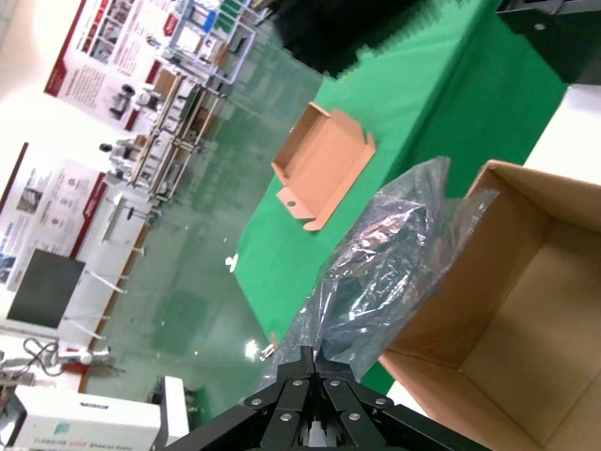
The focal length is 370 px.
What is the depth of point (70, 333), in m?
7.877
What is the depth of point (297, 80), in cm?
425.3
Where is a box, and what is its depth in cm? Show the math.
Location: (324, 154)
Opposite edges: (286, 208), (349, 117)
Span in the image = sqrt((349 - 286)^2 + (208 - 117)^2) = 111 px
True span: about 29.5 cm
Distance from the camera = focal length * true span / span in the image = 370 * 29.5 / 111 = 98.3 cm
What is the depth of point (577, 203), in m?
0.347
